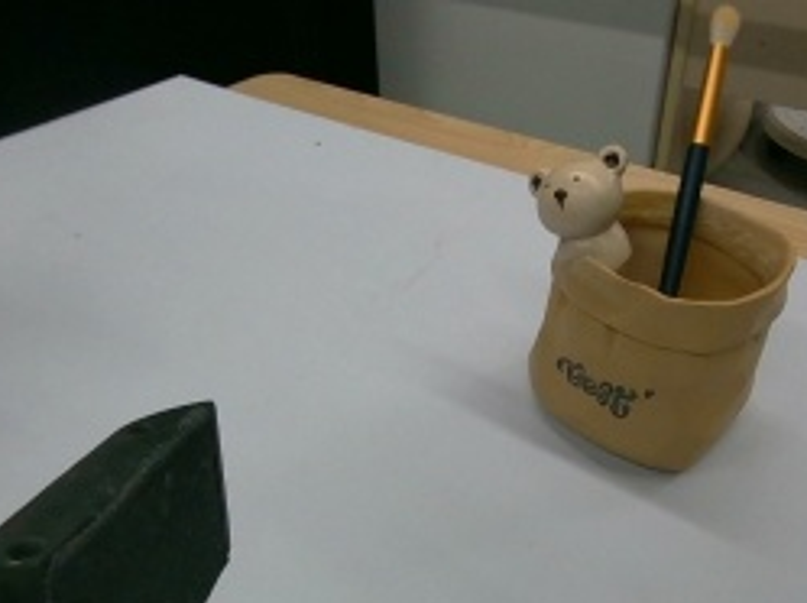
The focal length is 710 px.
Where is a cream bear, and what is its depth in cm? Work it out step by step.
Location: (575, 189)
Edge pixels: (578, 161), (581, 255)
Size in the image = √((581 − 578)² + (255 − 161)²) = 94 px
Actual size ≈ 2.9 cm
Distance from the camera = focal length × actual size / size in the image = 710 × 2.9 / 94 = 21.9 cm
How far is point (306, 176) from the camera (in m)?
0.450
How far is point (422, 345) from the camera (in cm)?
31.8
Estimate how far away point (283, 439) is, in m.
0.276
